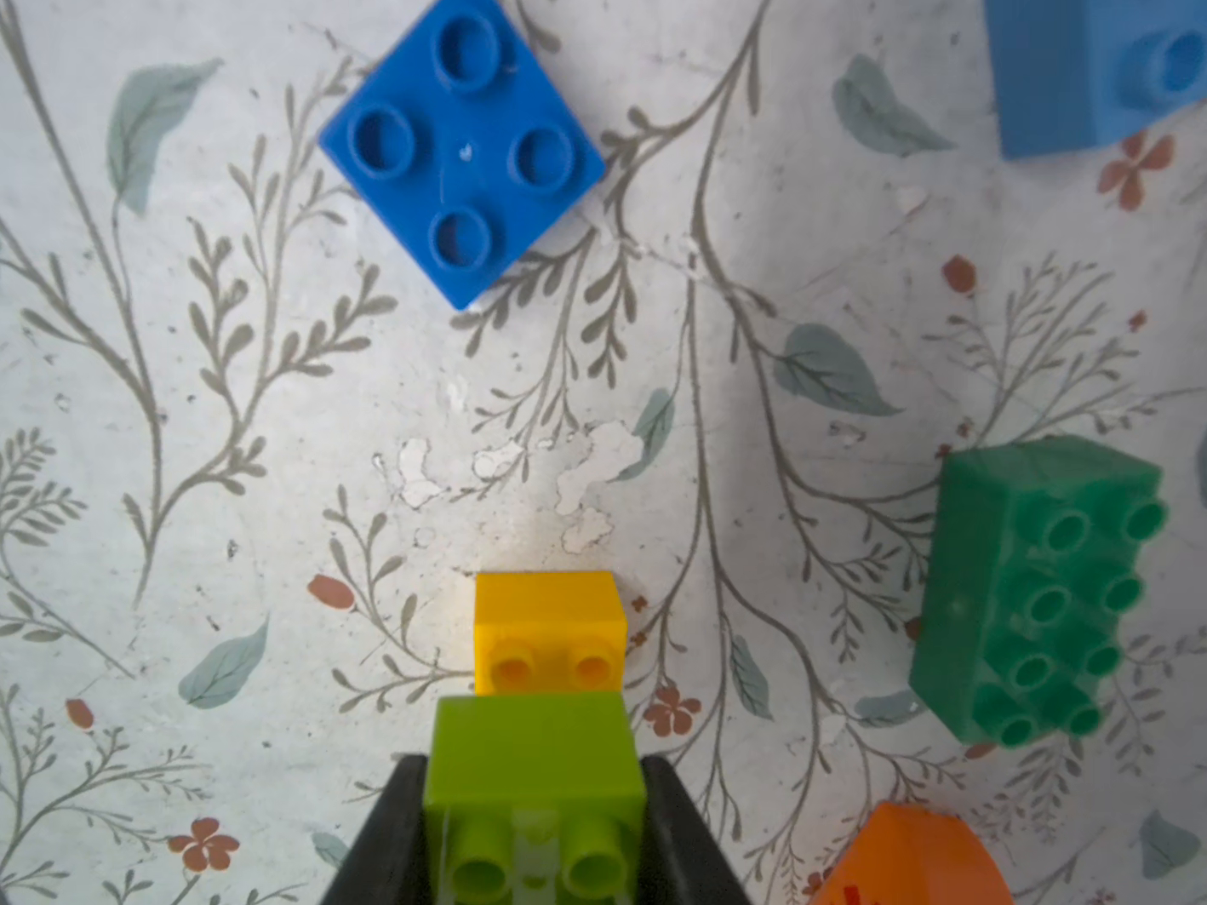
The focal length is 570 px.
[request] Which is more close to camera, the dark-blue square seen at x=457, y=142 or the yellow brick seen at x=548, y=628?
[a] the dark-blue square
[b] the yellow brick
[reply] a
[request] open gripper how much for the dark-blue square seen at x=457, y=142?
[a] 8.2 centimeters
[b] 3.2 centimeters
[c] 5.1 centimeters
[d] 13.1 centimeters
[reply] b
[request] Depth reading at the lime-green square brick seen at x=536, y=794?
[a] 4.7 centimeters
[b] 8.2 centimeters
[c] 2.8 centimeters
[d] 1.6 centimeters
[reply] b
